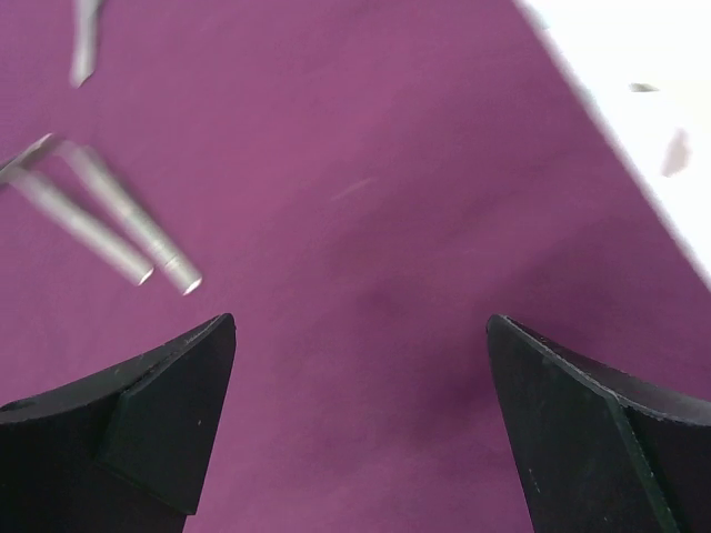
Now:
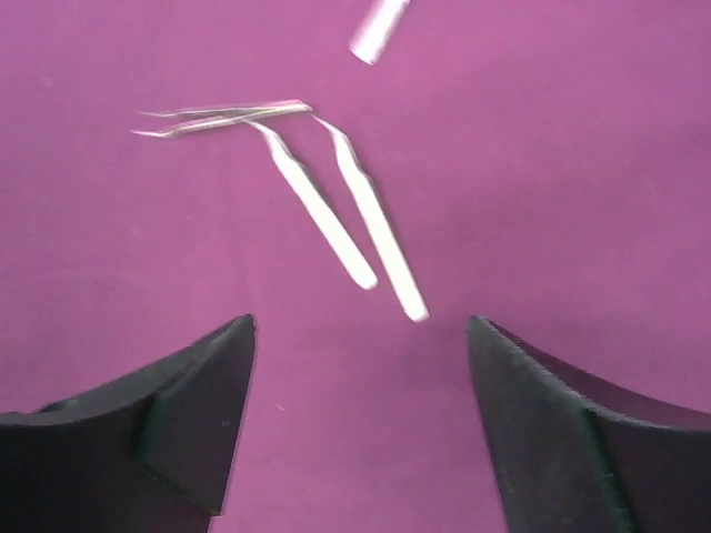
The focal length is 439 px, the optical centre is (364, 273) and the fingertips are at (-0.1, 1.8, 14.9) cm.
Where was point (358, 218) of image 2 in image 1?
[124, 220]
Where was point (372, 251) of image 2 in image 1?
[145, 245]
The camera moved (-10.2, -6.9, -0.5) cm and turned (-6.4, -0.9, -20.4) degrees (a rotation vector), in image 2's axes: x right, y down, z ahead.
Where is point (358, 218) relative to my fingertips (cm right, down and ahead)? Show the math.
In image 1: (124, 220)
Lens distortion: small
Corrected for the turn = (124, 220) rotated by (6.4, 0.9, 20.4) degrees = (168, 89)
Shift in x = 168 - 358 = -190 px
Pixels from centre = 168 - 364 = -196 px
Depth = (focal length × move right - pixels from centre × move ahead) / shift = (439 × (-10.2) - (-196) × (-0.5)) / (-190) = (-4477.8 - 98) / (-190) = -4575.8 / (-190) = 24.1 cm
Right of the camera = (x - centre x) × depth / focal length = (358 - 364) × 24.1 / 439 = -0.3 cm
Down from the camera = (y - centre y) × depth / focal length = (218 - 273) × 24.1 / 439 = -3.0 cm
Offset = (right, down, depth) - fingertips = (-0.3, -3.0, 24.1) - (-0.1, 1.8, 14.9) = (-0.2, -4.8, 9.2) cm
Between the fingers? no
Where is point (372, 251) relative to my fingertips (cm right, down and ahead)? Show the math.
In image 1: (145, 245)
Lens distortion: small
Corrected for the turn = (145, 245) rotated by (6.4, 0.9, 20.4) degrees = (181, 122)
Shift in x = 181 - 372 = -191 px
Pixels from centre = 181 - 364 = -183 px
Depth = (focal length × move right - pixels from centre × move ahead) / shift = (439 × (-10.2) - (-183) × (-0.5)) / (-191) = (-4477.8 - 91.5) / (-191) = -4569.3 / (-191) = 23.9 cm
Right of the camera = (x - centre x) × depth / focal length = (372 - 364) × 23.9 / 439 = 0.4 cm
Down from the camera = (y - centre y) × depth / focal length = (251 - 273) × 23.9 / 439 = -1.2 cm
Offset = (right, down, depth) - fingertips = (0.4, -1.2, 23.9) - (-0.1, 1.8, 14.9) = (0.5, -3.0, 9.0) cm
Between the fingers? no
